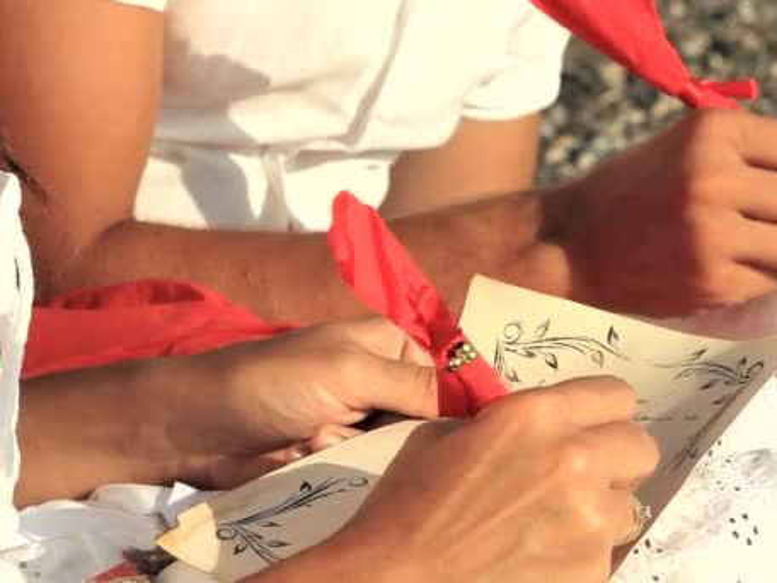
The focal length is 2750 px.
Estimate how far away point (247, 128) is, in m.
1.281
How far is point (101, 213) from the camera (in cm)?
118.6
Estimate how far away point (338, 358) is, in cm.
102.3
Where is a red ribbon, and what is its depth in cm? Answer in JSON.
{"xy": [408, 302], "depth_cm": 98.4}
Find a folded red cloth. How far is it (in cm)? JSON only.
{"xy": [135, 324], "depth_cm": 114.8}
